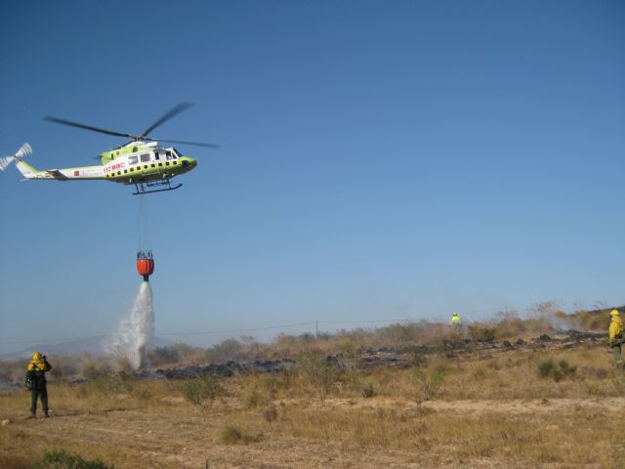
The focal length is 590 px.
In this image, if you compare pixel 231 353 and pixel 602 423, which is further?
pixel 231 353

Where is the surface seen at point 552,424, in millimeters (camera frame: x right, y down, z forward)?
(4836, 3831, 11922)

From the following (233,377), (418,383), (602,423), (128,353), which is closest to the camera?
(602,423)

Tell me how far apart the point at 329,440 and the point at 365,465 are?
2.64 metres

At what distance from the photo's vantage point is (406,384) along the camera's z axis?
1938cm

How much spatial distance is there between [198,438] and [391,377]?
9.89 m

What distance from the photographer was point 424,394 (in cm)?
1689

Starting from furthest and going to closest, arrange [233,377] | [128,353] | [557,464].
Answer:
[128,353] → [233,377] → [557,464]

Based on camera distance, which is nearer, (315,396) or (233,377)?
(315,396)

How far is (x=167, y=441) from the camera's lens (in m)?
13.2

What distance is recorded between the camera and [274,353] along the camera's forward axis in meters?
43.9

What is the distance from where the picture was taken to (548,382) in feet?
56.6

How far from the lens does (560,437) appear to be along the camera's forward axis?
35.1 feet

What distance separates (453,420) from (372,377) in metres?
9.27

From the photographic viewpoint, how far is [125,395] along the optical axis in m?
23.7

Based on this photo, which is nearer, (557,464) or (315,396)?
(557,464)

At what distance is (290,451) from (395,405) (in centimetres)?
557

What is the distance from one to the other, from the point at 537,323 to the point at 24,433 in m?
31.6

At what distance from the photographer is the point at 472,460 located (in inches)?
387

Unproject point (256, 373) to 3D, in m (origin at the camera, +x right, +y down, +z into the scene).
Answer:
(-2.62, 6.49, 27.55)

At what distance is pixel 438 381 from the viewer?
1788 cm

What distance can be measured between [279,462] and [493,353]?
61.3ft

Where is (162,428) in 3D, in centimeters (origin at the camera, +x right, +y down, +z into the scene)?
(-387, 501, 1527)
